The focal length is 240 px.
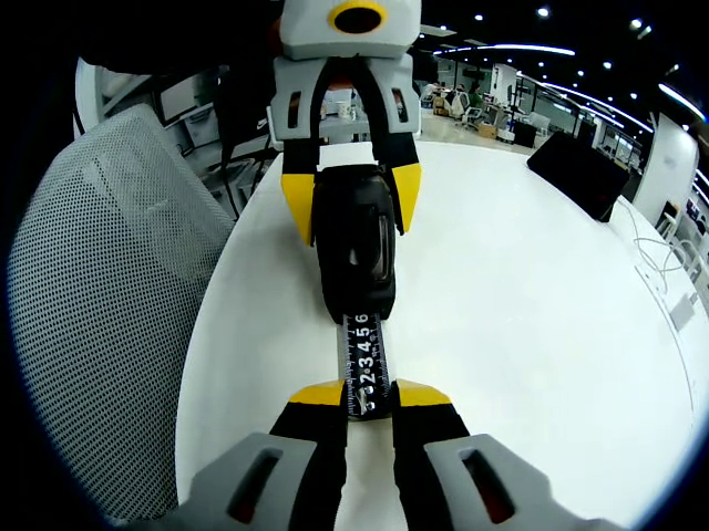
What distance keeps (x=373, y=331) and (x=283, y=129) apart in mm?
135

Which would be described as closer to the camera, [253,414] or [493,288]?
[253,414]

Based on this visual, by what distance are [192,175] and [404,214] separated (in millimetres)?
235

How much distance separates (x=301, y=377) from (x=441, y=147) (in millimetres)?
502

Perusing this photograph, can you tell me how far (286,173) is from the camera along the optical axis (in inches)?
5.14

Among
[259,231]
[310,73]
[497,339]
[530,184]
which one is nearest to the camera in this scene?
[310,73]

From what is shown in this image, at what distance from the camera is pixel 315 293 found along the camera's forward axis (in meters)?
0.175

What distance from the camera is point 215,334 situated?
0.148 m

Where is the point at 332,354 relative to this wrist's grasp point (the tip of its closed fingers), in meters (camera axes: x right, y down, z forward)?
(-0.023, -0.009, 0.015)

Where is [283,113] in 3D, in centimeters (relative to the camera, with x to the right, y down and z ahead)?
(-4.9, -9.6, 11.4)

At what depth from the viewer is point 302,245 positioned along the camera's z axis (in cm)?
21.6

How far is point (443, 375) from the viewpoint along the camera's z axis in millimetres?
127

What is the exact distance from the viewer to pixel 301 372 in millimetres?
132

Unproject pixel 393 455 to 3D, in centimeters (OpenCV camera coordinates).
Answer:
(1.6, 9.8, 9.6)

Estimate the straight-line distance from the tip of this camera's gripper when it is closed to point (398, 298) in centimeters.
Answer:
6.5

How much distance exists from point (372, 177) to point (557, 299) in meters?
0.192

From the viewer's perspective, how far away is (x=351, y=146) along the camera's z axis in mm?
440

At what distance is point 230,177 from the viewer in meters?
1.104

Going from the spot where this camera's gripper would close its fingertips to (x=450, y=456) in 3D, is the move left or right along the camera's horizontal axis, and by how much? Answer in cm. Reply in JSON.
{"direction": "right", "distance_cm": 2.1}

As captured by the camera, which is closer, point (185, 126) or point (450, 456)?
point (450, 456)

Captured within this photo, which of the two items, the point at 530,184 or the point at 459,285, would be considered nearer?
the point at 459,285

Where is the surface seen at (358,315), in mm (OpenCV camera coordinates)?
(-3, 28, 146)

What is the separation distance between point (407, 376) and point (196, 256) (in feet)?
0.760

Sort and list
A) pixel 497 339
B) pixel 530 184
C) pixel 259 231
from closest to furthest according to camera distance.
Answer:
pixel 497 339
pixel 259 231
pixel 530 184

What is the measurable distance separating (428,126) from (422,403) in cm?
448.2

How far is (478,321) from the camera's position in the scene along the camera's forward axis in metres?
0.152

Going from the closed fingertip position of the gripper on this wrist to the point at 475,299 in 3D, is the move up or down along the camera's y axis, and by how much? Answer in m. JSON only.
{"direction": "up", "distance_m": 0.040}
